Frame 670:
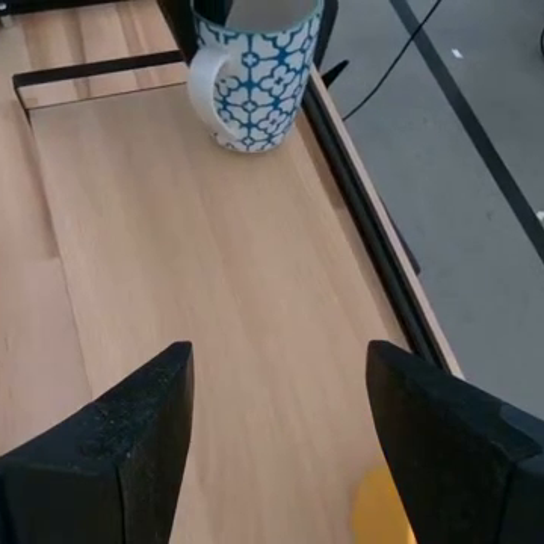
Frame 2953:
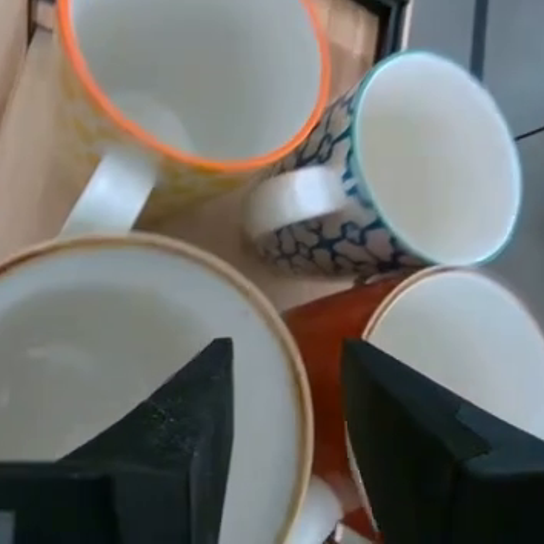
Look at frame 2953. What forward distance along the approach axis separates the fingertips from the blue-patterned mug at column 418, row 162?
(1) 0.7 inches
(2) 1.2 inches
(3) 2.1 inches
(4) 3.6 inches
(4)
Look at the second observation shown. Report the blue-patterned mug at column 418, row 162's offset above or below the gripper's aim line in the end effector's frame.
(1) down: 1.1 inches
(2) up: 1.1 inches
(2)
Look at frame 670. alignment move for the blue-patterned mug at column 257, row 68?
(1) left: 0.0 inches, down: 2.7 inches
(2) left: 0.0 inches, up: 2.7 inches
(2)
